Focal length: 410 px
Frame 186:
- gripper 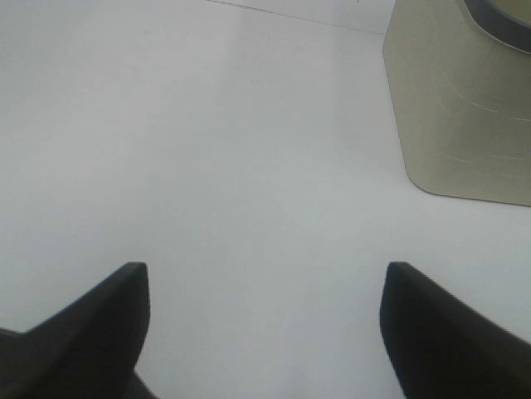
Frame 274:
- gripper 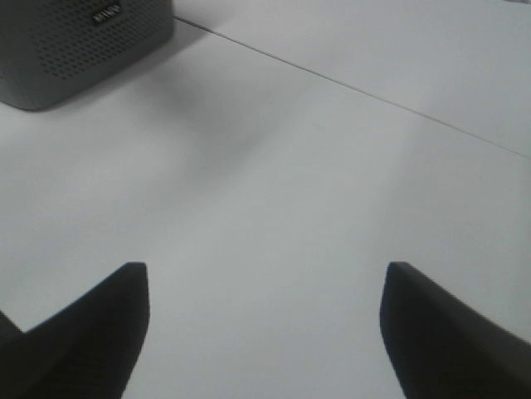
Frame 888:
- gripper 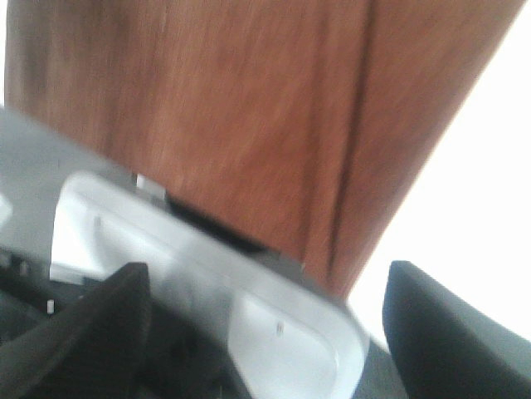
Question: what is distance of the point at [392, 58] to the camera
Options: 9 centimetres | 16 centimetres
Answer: 16 centimetres

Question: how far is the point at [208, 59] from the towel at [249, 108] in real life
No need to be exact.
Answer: 3 centimetres

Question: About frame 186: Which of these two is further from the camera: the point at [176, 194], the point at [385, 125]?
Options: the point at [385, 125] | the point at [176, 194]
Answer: the point at [385, 125]

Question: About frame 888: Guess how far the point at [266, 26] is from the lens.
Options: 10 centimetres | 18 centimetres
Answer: 18 centimetres

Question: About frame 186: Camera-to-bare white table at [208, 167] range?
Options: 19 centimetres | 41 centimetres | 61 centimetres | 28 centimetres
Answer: 41 centimetres

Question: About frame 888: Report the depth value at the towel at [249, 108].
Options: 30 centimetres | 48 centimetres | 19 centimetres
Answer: 19 centimetres

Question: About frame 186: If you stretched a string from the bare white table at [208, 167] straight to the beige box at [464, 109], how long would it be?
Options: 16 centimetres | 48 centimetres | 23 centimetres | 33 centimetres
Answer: 23 centimetres

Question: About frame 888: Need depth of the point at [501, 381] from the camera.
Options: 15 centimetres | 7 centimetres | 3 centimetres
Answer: 7 centimetres

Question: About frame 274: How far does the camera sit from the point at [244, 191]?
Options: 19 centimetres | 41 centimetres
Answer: 41 centimetres

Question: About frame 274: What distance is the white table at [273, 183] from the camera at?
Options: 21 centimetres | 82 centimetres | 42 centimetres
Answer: 42 centimetres

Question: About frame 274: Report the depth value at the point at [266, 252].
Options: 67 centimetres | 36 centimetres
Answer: 36 centimetres

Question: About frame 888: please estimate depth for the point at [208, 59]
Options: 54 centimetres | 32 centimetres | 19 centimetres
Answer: 19 centimetres

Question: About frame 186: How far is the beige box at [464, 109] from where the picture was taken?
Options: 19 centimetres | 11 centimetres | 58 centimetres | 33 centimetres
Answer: 33 centimetres

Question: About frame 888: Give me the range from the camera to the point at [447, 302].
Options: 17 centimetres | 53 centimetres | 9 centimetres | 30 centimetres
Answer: 9 centimetres

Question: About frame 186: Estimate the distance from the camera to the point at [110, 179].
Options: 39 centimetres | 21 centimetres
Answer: 39 centimetres

